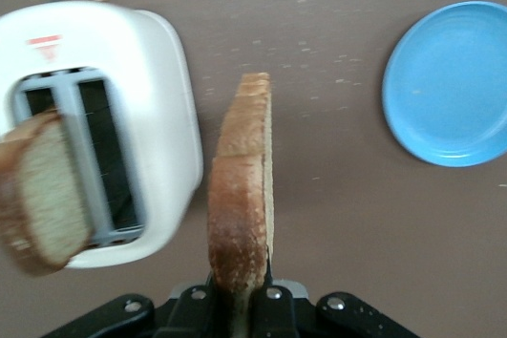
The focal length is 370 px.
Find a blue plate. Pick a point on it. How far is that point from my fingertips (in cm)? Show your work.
Where the fingertips would meet: at (243, 265), depth ≈ 16.4 cm
Blue plate: at (466, 85), depth ≈ 45.4 cm
Forward = object depth − fingertip depth = 45.4 − 16.4 = 29.0 cm
Right of the fingertips ≈ 25.7 cm
Down from the fingertips ≈ -11.1 cm
Total distance = √(forward² + right² + down²) = √(29.0² + 25.7² + (-11.1)²) = 40.3 cm
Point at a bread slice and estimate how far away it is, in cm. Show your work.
Position in the image: (37, 214)
Opposite edges: (14, 130), (55, 270)
Span in the image = √((55 − 14)² + (270 − 130)²) = 146 px
True span ≈ 9.9 cm
Depth = focal length × true span / span in the image = 370 × 9.9 / 146 = 25.1 cm
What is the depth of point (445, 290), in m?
0.525
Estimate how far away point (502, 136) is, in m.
0.461
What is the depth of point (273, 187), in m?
0.478
